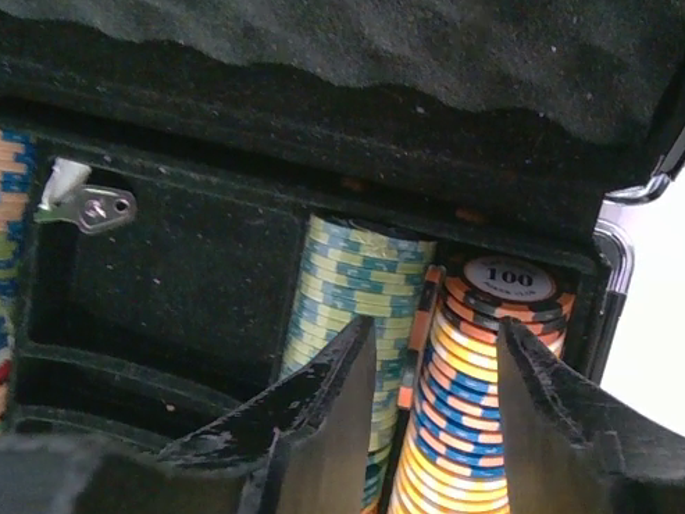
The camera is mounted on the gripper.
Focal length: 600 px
Camera-to-point (637, 429) range?
[A] 1.2cm [B] 2.2cm [C] 4.0cm [D] 7.4cm
=> [D]
Camera-to-point (584, 452) range?
[A] 12.9cm [B] 6.6cm
=> [B]
Camera-to-point (402, 246) range?
[A] 35.5cm [B] 8.0cm [C] 74.5cm [D] 16.9cm
=> [D]
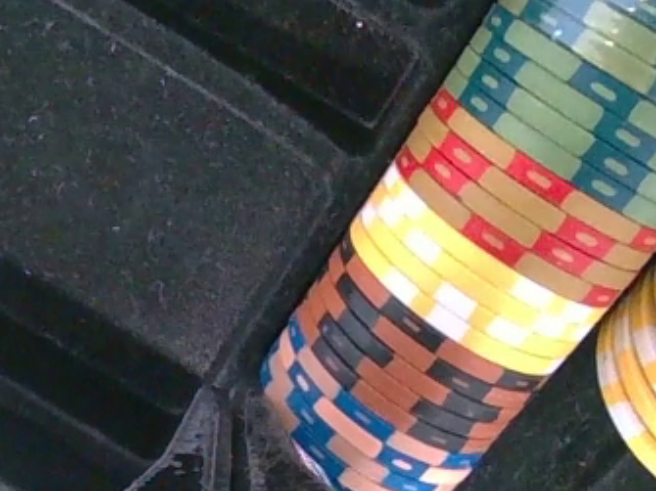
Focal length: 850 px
Camera-to-point (339, 286) range?
[A] 13.2cm [B] 6.5cm [C] 9.3cm [D] 4.6cm
=> [A]
Camera-to-point (32, 423) range?
[A] 8.3cm [B] 16.0cm
=> [B]
Camera-to-point (96, 384) range?
[A] 17.1cm [B] 9.0cm [C] 4.7cm [D] 2.5cm
=> [A]
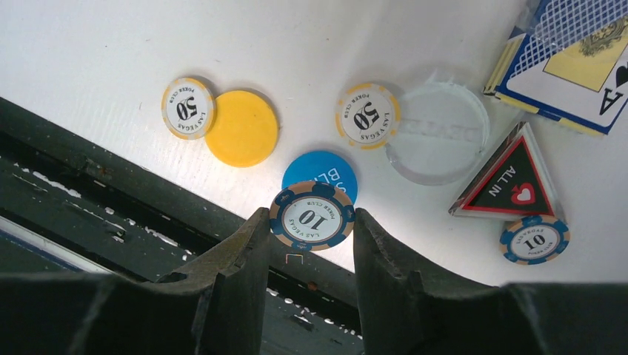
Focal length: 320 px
Camera-to-point (181, 198) range?
[A] 23.7cm [B] 108.4cm [C] 50.7cm [D] 232.0cm
=> [A]
Camera-to-point (400, 14) range?
[A] 4.1cm [B] 40.0cm [C] 8.7cm [D] 18.7cm
=> [D]
Camera-to-point (490, 252) range?
[A] 38.7cm [B] 21.4cm
=> [B]
